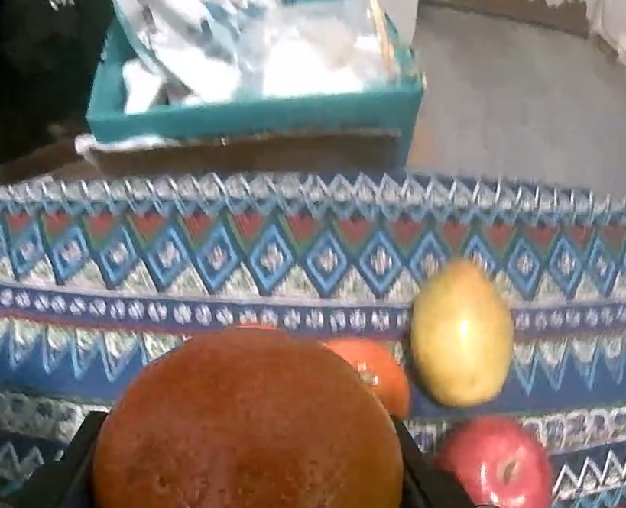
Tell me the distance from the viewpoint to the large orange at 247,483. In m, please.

The large orange at 247,483 sits about 0.07 meters away.

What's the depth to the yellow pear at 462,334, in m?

It's roughly 0.23 meters from the lens.

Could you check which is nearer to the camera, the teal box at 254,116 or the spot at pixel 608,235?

The spot at pixel 608,235 is nearer.

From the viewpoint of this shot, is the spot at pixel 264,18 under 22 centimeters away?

No

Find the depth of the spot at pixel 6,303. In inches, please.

About 11 inches from the camera.

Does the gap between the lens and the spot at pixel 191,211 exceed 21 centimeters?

Yes

